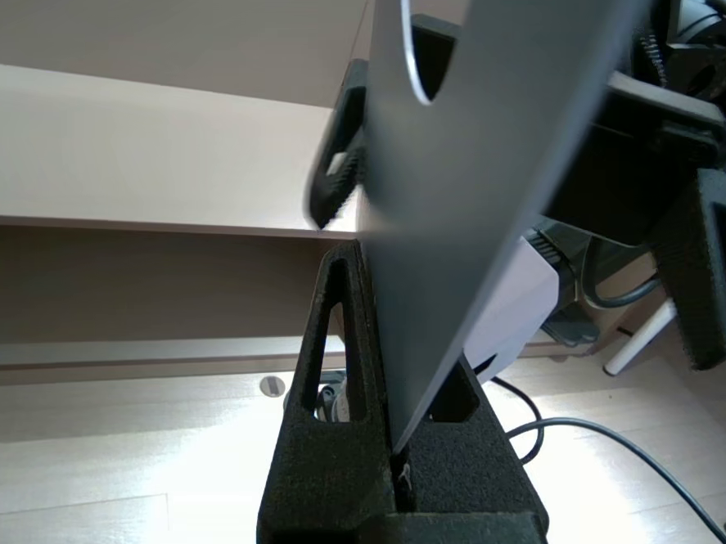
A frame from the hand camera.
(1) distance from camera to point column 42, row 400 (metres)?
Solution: 0.847
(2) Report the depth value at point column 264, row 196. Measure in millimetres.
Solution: 879
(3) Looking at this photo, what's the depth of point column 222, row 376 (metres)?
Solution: 1.022
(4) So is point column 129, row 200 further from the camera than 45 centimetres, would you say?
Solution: yes
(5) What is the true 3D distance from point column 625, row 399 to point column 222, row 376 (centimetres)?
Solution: 97.8
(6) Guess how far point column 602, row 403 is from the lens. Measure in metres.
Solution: 1.306
